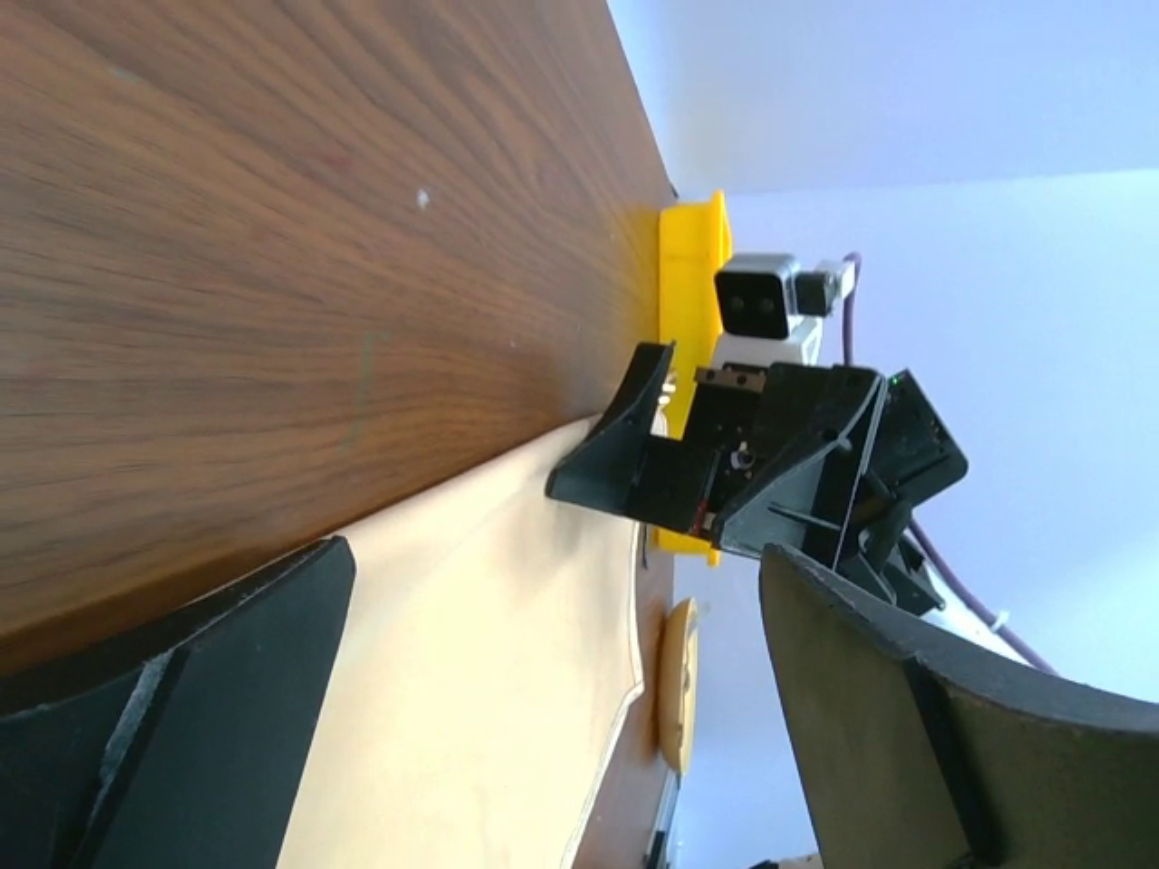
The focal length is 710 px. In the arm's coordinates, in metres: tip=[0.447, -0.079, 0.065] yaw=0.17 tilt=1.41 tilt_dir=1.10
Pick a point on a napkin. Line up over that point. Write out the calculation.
Napkin: pixel (489, 688)
Spot straight below the gripper: (315, 549)
Error right in the picture ≈ 0.115 m
Error up in the picture ≈ -0.061 m
Picture right, in the arm's axes = (cos(yaw), sin(yaw)) = (cos(0.17), sin(0.17)) = (0.986, 0.169)
Picture up, in the arm's axes = (-sin(yaw), cos(yaw)) = (-0.169, 0.986)
Move = error right × picture right + error up × picture up = 0.115 × (0.986, 0.169) + (-0.061) × (-0.169, 0.986) = (0.124, -0.041) m
New position = tip + move = (0.447, -0.079) + (0.124, -0.041) = (0.571, -0.120) m
Distance to move = √(0.124² + (-0.041)²) = 0.131 m
Lined up already (within 0.02 m)? 0.131 ≥ 0.02, so no
